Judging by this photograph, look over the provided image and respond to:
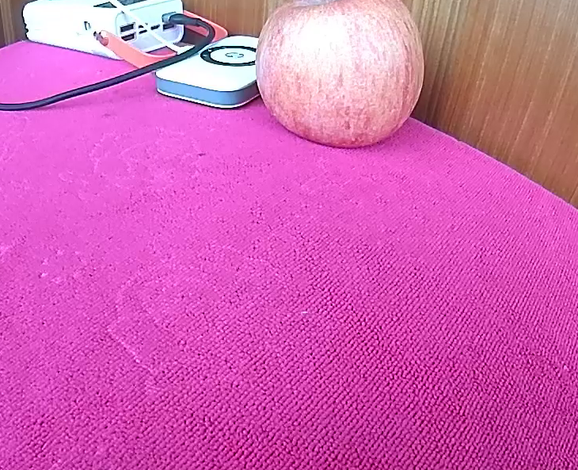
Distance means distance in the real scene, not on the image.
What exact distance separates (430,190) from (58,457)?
19.1 cm

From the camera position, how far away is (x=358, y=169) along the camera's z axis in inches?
9.08

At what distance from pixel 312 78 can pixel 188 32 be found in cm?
20.3

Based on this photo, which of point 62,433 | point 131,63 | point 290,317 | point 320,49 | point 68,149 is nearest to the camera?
point 62,433

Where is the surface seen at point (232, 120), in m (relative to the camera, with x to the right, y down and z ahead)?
(-0.029, -0.063, 0.260)

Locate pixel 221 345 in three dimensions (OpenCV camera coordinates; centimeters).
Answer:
(-2.0, 3.3, 14.2)

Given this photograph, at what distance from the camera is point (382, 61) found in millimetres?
208

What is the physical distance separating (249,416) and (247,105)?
196 mm

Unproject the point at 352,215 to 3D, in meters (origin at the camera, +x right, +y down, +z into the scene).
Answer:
(0.026, -0.009, 0.201)

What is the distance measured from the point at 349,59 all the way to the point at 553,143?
134 mm

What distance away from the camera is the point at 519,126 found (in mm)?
262

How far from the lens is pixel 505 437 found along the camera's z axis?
12.9 cm

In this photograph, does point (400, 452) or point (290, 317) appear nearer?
point (400, 452)

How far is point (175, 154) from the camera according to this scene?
0.227 metres

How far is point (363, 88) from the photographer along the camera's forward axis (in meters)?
0.212

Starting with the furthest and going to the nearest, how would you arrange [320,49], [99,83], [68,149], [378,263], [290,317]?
[99,83], [68,149], [320,49], [378,263], [290,317]

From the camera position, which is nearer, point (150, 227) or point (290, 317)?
point (290, 317)

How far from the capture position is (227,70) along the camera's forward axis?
0.909 ft

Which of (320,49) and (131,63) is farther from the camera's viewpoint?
(131,63)

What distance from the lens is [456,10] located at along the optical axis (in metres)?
0.256

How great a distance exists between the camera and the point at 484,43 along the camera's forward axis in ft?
0.834

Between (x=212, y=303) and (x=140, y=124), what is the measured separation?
0.448 ft

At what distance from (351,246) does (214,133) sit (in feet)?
0.335
